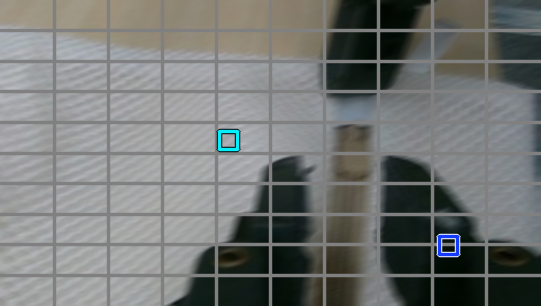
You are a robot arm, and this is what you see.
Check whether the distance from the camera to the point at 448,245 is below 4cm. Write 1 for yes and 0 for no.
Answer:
0
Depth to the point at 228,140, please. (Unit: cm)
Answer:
The distance from the camera to the point at 228,140 is 16.1cm.
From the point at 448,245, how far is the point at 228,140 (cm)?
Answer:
The distance from the point at 448,245 to the point at 228,140 is 10.4cm.
